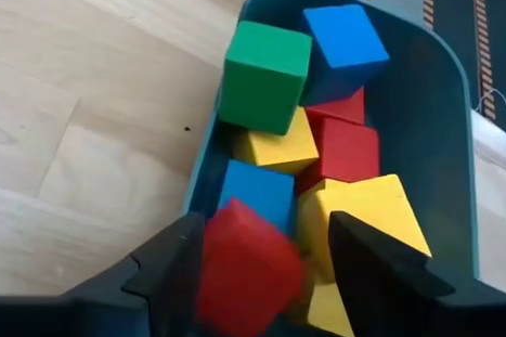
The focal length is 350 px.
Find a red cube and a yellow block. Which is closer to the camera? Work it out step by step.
Red cube: pixel (250, 280), depth ≈ 12.7 cm
Yellow block: pixel (285, 154), depth ≈ 14.9 cm
Depths: 12.7 < 14.9
Answer: red cube
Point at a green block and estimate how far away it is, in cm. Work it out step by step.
Pixel: (268, 54)
Endpoints: (252, 129), (274, 27)
Span in pixels = √((274 - 252)² + (129 - 27)²) = 104 px
Physical span ≈ 4.0 cm
Distance from the camera = focal length × physical span / span in pixels = 350 × 4.0 / 104 = 13.5 cm
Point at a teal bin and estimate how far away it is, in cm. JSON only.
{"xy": [417, 92], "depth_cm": 17.1}
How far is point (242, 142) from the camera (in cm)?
15.6
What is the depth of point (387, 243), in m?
0.080
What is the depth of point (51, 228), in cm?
13.4
